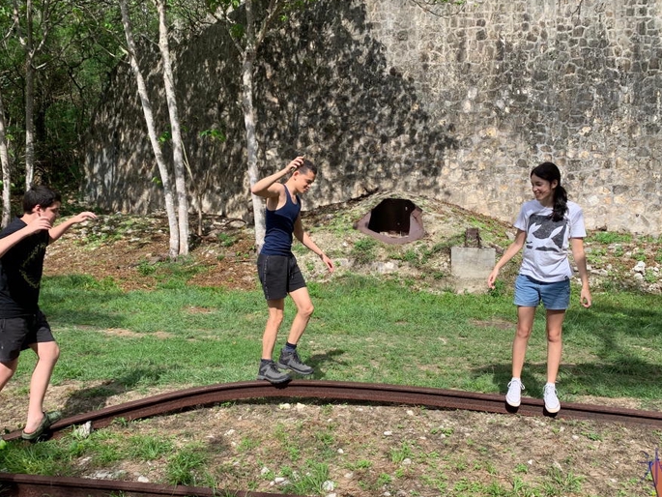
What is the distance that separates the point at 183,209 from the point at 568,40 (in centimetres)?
912

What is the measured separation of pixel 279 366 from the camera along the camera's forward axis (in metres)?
5.40

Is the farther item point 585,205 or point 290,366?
point 585,205

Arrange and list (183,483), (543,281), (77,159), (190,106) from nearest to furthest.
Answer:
(183,483), (543,281), (190,106), (77,159)

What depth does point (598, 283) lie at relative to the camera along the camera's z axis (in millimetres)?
11215

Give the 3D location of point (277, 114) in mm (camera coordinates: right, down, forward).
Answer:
(-1305, -3274, 14606)

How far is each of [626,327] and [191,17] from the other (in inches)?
535

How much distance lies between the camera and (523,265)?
15.4 feet

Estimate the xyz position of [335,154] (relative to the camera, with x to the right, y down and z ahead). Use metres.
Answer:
(0.11, -2.26, 14.32)

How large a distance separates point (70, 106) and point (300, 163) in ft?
60.3

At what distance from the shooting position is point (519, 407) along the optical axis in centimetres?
469

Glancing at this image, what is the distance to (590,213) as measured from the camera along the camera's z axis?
1339 centimetres

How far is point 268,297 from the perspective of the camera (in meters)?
5.00

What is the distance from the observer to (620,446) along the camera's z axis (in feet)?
14.2

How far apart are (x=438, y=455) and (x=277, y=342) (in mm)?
3358

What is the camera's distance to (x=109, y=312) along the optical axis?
912cm

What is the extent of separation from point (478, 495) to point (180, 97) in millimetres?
14493

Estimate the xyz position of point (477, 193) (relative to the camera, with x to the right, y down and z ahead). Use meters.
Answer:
(3.37, -1.25, 13.80)

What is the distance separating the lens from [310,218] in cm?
1386

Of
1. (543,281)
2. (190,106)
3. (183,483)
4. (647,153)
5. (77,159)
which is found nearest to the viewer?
(183,483)

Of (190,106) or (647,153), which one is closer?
(647,153)

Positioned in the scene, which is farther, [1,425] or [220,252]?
[220,252]

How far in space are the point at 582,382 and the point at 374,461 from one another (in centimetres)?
282
